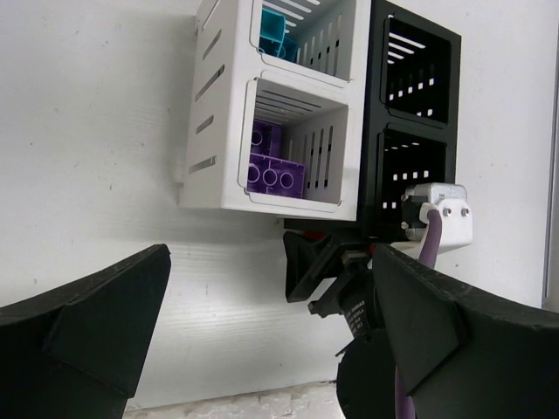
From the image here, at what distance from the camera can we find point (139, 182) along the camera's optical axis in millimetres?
305

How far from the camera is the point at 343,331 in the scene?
411 mm

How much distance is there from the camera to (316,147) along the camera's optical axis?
0.282 metres

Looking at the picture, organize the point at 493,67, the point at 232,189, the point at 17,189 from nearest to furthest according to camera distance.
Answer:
the point at 232,189
the point at 17,189
the point at 493,67

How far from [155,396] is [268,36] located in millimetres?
326

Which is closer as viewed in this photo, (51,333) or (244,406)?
(51,333)

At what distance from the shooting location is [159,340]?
1.031 ft

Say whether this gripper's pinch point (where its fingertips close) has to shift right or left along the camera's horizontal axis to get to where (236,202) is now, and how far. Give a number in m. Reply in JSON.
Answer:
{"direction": "left", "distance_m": 0.022}

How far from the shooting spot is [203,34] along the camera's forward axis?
0.290 m

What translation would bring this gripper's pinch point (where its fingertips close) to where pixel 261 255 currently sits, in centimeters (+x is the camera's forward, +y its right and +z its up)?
(21.1, -1.6, -2.7)

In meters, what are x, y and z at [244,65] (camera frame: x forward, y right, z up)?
(0.213, -0.023, 0.093)

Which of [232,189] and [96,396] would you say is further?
[232,189]

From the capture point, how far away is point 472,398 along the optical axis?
0.074m

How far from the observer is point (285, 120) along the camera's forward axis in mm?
306

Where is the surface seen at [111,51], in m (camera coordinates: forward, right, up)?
(0.293, -0.148, 0.141)

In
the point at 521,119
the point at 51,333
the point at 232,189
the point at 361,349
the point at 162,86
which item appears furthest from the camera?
the point at 521,119

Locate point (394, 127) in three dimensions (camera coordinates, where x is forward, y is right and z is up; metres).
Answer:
(0.271, 0.090, 0.069)

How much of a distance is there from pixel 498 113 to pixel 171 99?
0.517m

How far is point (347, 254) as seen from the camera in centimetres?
25.8

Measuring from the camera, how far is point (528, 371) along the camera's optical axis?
5.6 centimetres

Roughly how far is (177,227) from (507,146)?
0.549 m

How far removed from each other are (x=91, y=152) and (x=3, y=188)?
0.221 ft

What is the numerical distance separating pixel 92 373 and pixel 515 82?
0.711 m

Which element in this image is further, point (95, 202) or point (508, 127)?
point (508, 127)

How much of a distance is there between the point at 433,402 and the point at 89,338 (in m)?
0.094

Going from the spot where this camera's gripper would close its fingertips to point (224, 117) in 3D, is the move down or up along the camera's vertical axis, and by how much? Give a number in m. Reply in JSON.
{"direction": "up", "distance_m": 0.077}

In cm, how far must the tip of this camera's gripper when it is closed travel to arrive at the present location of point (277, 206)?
7.6
